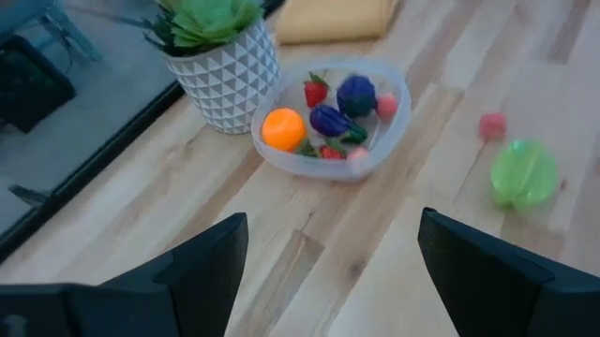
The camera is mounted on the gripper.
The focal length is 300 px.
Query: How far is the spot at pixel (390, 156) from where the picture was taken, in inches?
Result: 13.8 inches, roughly.
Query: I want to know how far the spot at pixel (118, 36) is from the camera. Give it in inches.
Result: Approximately 111.5 inches.
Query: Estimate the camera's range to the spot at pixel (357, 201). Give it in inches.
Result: Maybe 12.9 inches.
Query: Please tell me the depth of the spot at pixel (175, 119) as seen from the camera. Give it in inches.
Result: Roughly 19.1 inches.
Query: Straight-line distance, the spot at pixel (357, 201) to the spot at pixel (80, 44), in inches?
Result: Best guess: 126.7 inches.
